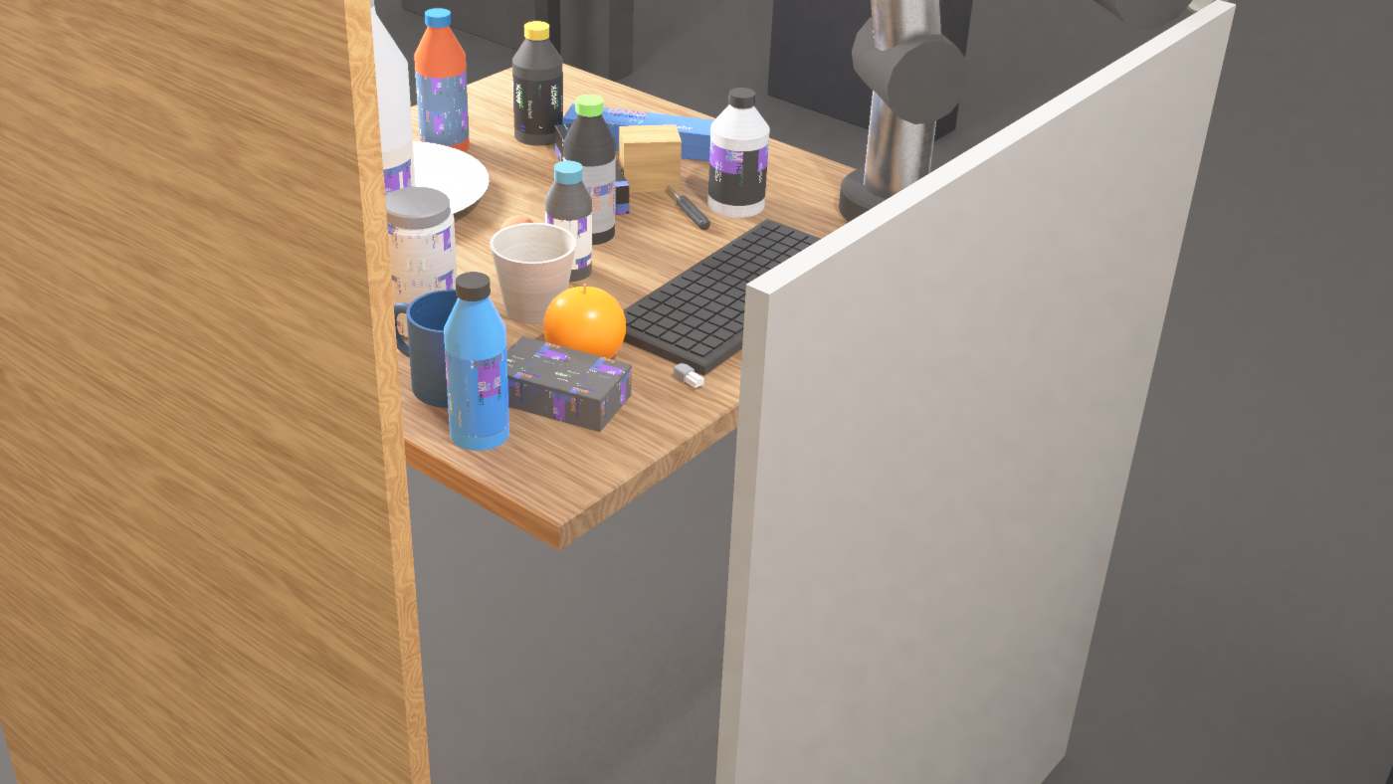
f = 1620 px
camera-to-point (335, 421) distance: 1.2 m
distance to the block @ (650, 157) minus distance to the jar @ (420, 245): 0.3 m
depth at point (629, 495): 1.5 m
depth at the bottle @ (537, 88): 2.0 m
farthest of point (467, 240) and point (440, 295): point (467, 240)
depth at point (1270, 771): 2.2 m
